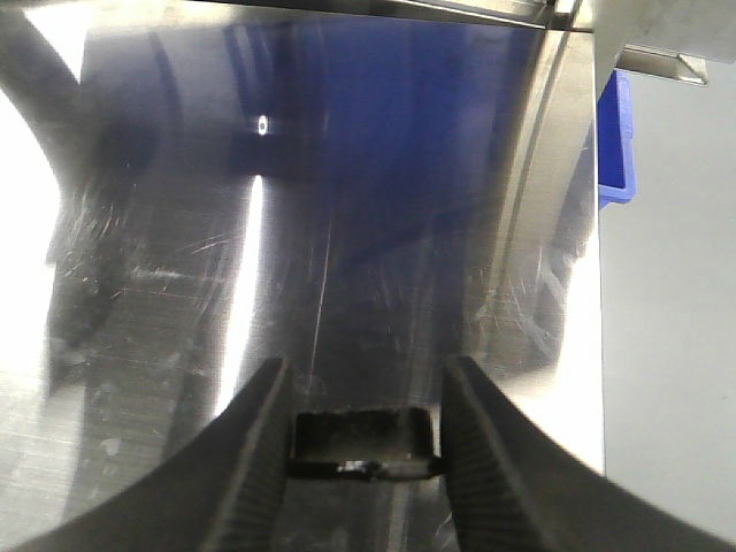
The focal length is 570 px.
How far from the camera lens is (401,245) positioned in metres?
0.378

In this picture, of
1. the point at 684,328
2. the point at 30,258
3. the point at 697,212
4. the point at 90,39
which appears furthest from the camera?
the point at 697,212

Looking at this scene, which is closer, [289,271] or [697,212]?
[289,271]

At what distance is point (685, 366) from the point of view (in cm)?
105.0

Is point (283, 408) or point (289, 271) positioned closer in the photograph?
point (283, 408)

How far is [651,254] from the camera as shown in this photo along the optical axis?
3.639ft

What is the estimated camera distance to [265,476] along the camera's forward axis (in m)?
0.086

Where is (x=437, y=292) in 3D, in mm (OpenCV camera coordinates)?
(44, 22, 364)

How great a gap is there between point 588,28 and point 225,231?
1.122ft

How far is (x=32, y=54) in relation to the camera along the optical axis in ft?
1.507

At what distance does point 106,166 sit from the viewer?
409 mm

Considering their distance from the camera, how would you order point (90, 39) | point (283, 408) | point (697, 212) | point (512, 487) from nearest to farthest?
point (512, 487)
point (283, 408)
point (90, 39)
point (697, 212)

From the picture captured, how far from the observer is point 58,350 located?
348 millimetres

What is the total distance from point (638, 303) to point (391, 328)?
2.914 feet

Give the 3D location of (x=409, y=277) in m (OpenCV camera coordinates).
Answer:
(0.026, 0.013, 0.368)

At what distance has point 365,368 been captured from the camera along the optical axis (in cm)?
34.2

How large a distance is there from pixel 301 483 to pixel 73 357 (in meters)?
0.160

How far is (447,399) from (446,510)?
211mm

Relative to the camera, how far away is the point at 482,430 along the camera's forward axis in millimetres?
84

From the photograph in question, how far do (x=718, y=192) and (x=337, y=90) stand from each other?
1.096 m

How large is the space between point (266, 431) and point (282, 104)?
14.93 inches

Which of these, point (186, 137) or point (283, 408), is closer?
point (283, 408)

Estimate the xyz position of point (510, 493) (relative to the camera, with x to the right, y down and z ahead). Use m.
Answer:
(0.017, 0.028, 0.068)
